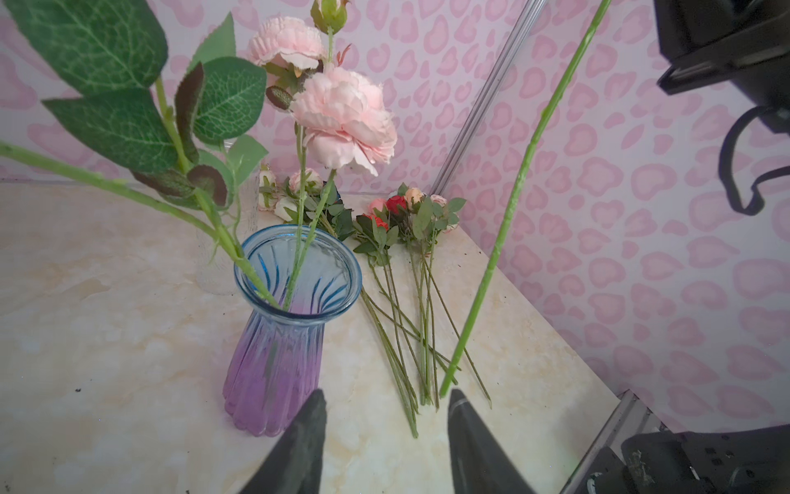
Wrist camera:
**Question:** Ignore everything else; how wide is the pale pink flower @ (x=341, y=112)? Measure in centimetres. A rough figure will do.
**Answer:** I'd put it at 7 centimetres.

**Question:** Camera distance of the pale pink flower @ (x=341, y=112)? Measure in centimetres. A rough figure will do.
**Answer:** Estimated at 18 centimetres.

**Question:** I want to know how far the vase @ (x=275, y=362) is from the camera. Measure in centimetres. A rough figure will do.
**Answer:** 25 centimetres.

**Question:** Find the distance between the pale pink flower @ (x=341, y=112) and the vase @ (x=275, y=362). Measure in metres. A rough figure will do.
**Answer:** Just about 0.21 metres.

